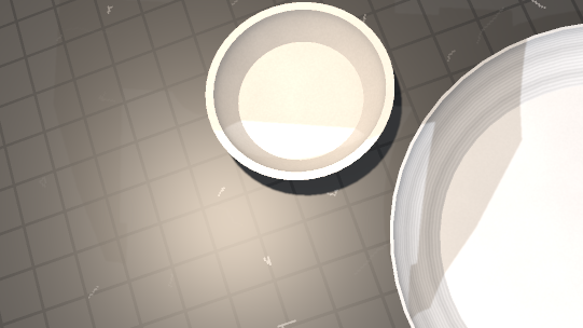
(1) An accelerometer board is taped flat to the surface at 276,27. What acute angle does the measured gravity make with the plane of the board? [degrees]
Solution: 37
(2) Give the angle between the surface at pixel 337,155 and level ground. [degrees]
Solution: 52
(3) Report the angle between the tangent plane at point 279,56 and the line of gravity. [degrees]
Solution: 90
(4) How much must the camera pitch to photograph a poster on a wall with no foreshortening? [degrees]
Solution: 72
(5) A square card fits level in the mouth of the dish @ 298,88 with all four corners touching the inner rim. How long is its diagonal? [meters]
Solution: 0.060
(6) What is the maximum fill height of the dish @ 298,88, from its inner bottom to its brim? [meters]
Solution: 0.010
